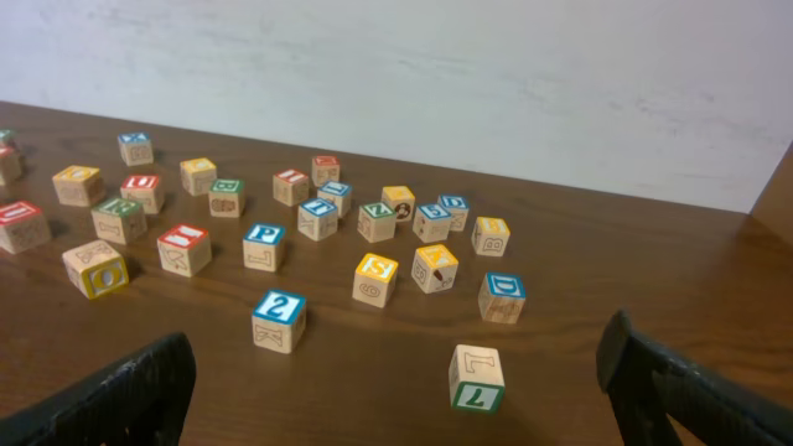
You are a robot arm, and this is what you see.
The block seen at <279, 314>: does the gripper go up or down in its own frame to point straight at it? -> down
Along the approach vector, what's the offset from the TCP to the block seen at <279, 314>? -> approx. 15.6 centimeters
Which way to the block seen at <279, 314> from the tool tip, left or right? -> left
